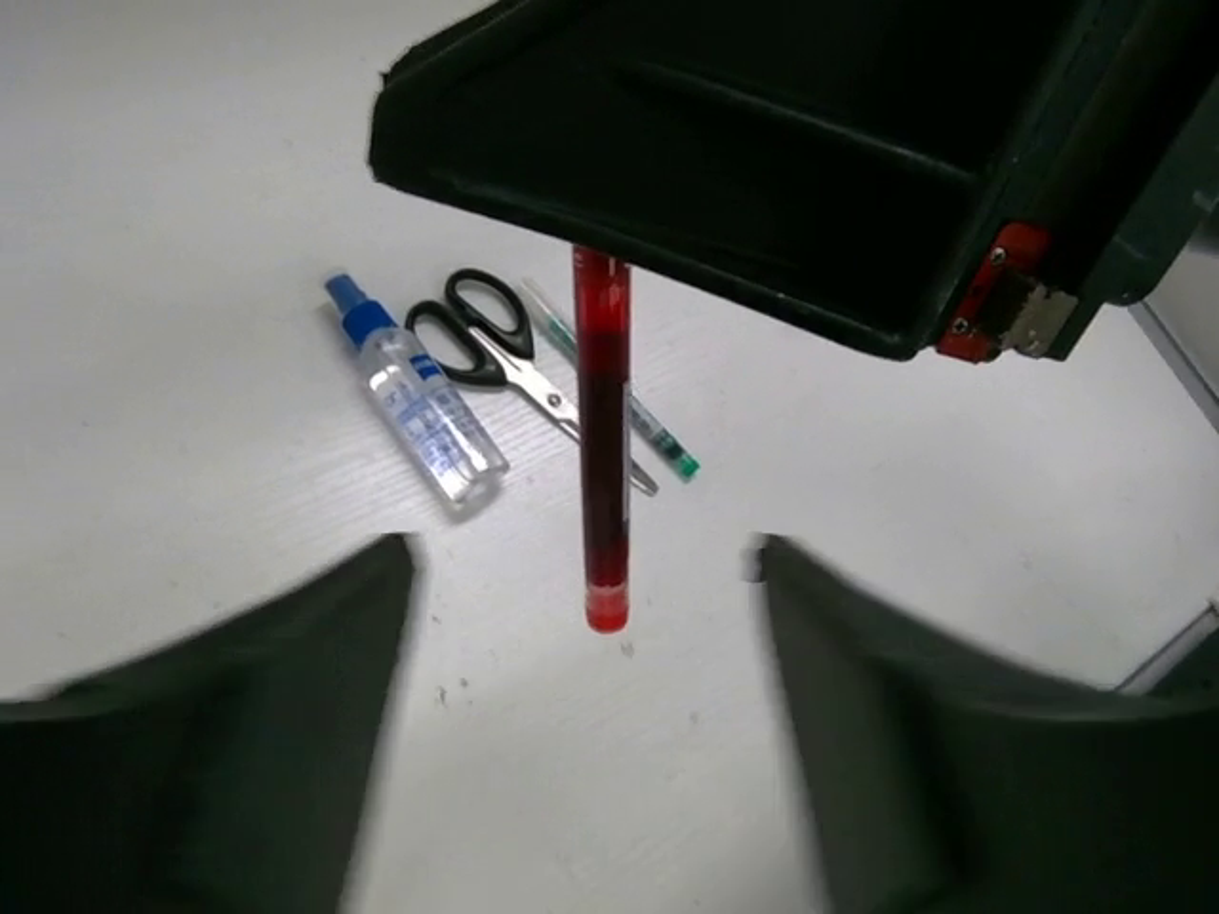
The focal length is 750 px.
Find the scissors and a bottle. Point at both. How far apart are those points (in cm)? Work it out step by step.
Scissors: at (501, 351), depth ≈ 39.2 cm
Bottle: at (421, 404), depth ≈ 34.7 cm
Difference in the image plane ≈ 4.4 cm
Depth difference = 39.2 - 34.7 = 4.5 cm
Total distance = sqrt(difference in the image plane^2 + depth difference^2) = sqrt(4.4^2 + 4.5^2) = 6.3 cm
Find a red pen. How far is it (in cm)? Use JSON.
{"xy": [602, 277], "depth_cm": 12.2}
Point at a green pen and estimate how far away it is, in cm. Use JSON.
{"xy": [547, 318], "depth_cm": 40.8}
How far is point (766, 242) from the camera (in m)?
0.11
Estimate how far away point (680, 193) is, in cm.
10.6
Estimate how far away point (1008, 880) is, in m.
0.06
